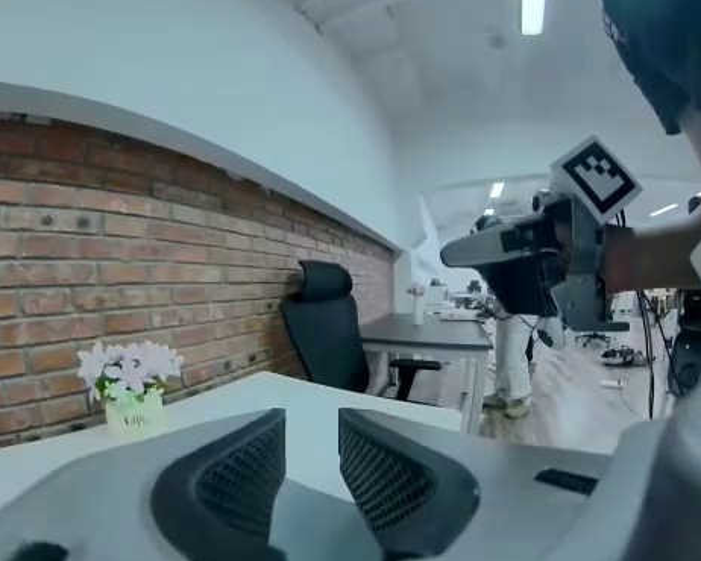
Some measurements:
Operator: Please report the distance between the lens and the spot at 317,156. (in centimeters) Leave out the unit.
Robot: 100.3
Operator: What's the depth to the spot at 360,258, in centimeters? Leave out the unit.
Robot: 173.0
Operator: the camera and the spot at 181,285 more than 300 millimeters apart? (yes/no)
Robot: Yes.
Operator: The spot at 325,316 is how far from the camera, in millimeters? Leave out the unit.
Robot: 975
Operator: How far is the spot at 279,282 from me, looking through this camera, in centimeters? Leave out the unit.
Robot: 90.8
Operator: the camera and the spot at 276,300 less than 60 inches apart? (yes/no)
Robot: Yes.
